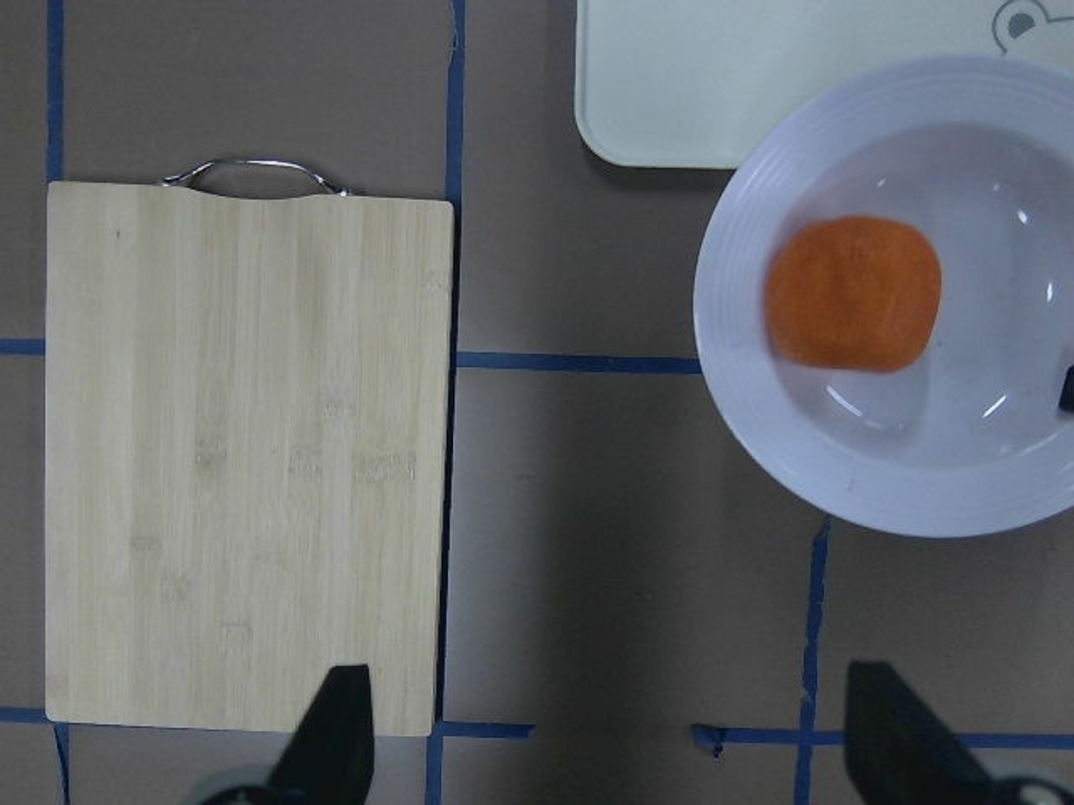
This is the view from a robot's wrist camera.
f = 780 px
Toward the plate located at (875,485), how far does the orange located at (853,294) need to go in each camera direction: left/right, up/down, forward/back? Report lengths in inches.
0.9 in to the right, 4.2 in down, 1.0 in forward

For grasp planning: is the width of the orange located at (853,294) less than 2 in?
no

